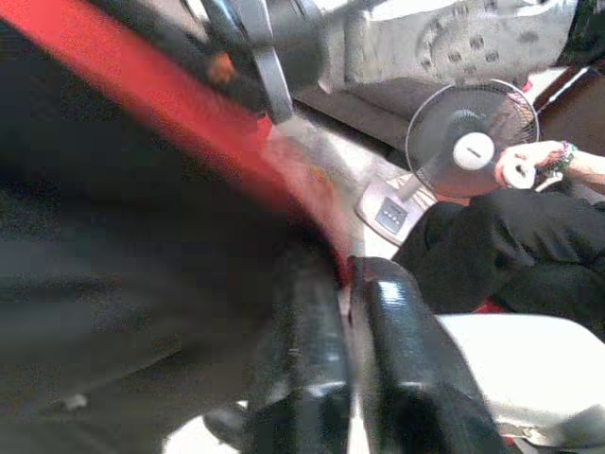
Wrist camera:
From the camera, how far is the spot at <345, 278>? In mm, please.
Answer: 80 mm, roughly.
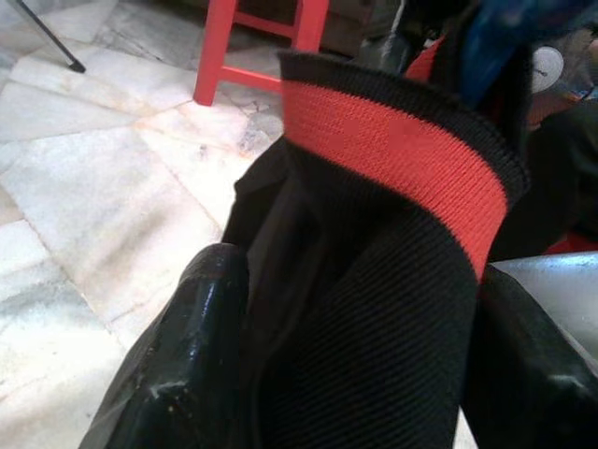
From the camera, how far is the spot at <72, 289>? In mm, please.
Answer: 725 mm, roughly.
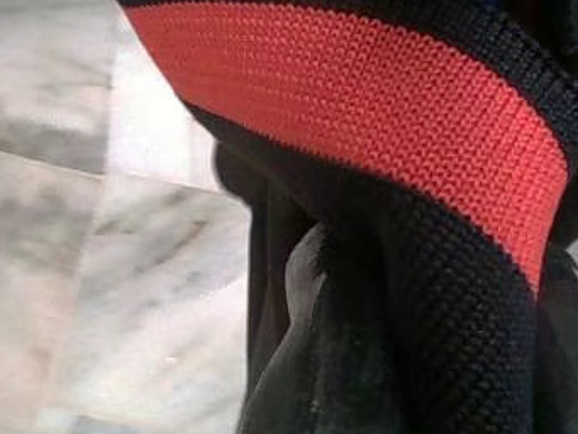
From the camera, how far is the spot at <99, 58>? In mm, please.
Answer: 1054 mm, roughly.
